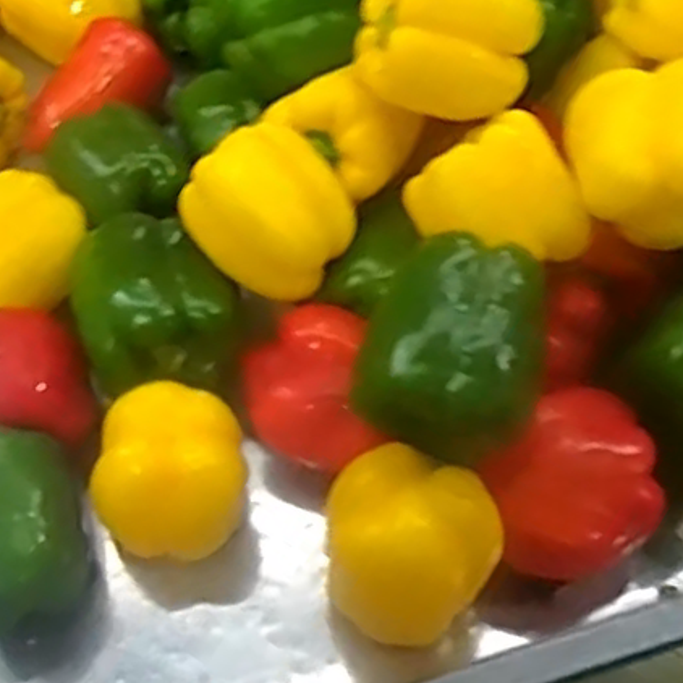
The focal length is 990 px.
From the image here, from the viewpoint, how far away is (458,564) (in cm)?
50.7

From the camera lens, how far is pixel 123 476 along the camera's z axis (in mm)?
519

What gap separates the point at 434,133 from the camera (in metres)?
0.65

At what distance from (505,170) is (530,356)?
4.31 inches

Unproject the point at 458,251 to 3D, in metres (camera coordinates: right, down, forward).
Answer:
(0.059, -0.046, 0.510)

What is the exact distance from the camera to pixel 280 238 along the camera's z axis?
1.860 feet

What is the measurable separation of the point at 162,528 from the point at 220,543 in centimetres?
5.9

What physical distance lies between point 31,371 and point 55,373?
0.02 metres

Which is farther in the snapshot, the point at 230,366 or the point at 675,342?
the point at 230,366

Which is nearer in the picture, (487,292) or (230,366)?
(487,292)

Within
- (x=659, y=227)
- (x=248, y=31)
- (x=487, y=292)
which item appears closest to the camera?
(x=487, y=292)

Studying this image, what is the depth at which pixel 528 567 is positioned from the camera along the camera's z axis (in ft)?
1.79

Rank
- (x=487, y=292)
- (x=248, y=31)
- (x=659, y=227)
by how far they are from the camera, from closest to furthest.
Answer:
(x=487, y=292), (x=659, y=227), (x=248, y=31)

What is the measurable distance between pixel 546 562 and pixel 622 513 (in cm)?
4.8

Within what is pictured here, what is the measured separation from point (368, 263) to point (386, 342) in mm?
108

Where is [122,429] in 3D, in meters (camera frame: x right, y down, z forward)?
(-0.120, 0.048, 0.532)

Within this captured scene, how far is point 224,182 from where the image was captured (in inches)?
22.01

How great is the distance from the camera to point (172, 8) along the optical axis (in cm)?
75.3

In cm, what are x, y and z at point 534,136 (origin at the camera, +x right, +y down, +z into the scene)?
(10.7, -11.4, 56.2)

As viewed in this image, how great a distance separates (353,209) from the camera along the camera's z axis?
23.42 inches

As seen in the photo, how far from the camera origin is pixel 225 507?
0.56m

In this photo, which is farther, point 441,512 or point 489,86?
point 489,86

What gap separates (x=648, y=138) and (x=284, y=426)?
249mm
